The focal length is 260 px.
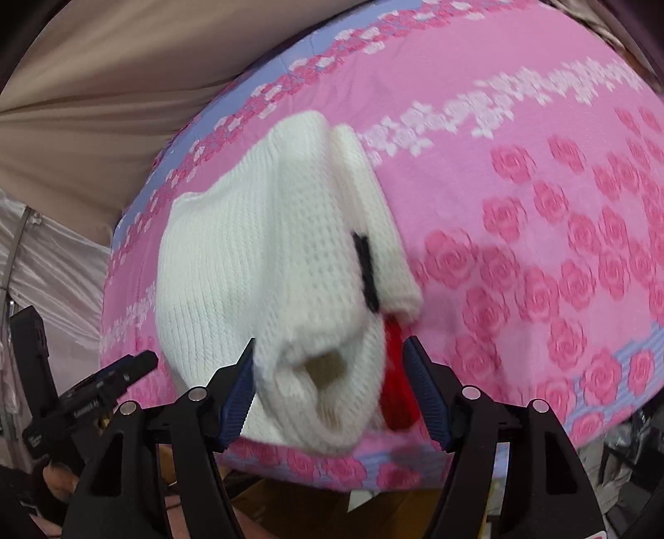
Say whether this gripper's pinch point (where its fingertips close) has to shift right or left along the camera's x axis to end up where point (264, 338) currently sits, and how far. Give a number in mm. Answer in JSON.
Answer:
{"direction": "left", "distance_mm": 30}

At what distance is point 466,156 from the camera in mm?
153

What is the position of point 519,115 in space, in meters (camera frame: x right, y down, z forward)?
(0.155, -0.134, 0.135)

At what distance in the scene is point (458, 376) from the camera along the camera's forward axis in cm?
12.4

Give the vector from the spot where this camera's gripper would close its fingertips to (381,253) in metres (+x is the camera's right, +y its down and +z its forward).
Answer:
(0.027, -0.050, 0.013)

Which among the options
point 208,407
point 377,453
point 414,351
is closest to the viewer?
point 208,407

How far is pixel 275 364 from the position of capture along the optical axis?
0.326 feet

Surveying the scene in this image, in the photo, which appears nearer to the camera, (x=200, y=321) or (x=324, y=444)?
(x=324, y=444)

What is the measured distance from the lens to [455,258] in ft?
0.464

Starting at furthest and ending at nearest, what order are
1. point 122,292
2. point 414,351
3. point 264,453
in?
point 122,292, point 264,453, point 414,351

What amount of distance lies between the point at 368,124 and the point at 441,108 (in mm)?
71

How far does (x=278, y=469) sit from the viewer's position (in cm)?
15.8

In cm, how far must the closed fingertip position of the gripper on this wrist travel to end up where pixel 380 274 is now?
4.6

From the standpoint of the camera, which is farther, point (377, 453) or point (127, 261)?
point (127, 261)

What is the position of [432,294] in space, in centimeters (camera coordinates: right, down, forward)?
(5.9, 1.0, 14.3)

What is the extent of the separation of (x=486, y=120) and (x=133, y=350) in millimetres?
572

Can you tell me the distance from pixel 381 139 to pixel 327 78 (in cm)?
17.9

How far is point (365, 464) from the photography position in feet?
0.423

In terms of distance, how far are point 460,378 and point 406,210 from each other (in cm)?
11.3

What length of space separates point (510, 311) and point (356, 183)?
0.410 ft

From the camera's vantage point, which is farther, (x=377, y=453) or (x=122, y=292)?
(x=122, y=292)

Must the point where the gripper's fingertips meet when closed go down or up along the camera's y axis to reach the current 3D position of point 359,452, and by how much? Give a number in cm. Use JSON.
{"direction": "down", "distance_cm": 7.6}

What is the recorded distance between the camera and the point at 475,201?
0.143 meters

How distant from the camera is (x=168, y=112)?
1.628 feet

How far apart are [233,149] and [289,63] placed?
8.78 inches

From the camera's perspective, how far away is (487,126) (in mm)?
150

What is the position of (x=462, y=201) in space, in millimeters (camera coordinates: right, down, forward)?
(86, -50, 148)
